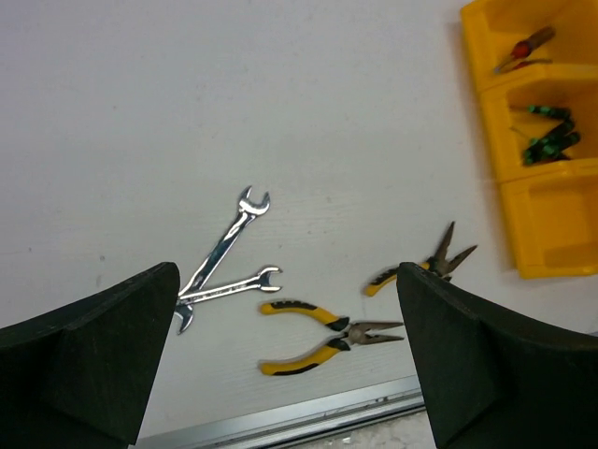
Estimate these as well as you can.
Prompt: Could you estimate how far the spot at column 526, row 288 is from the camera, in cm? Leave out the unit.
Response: 46.8

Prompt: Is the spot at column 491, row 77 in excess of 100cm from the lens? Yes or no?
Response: No.

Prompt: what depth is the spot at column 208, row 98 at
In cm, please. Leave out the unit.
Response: 39.4

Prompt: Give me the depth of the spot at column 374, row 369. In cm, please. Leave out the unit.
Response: 39.8

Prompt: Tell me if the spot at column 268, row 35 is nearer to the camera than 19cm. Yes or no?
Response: No.

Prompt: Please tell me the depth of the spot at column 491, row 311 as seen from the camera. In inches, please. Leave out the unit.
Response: 3.5

